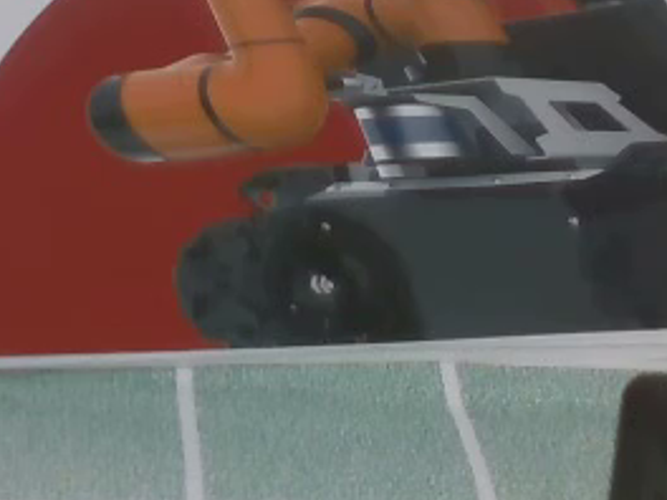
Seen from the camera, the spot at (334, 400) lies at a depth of 10.7 inches.
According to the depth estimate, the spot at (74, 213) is 11.3 inches from the camera.
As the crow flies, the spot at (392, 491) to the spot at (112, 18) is 5.1 inches.
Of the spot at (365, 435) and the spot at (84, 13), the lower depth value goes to the spot at (365, 435).
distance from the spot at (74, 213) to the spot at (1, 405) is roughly 1.8 inches
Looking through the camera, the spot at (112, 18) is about 13.1 inches away.
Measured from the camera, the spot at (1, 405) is 10.1 inches away.
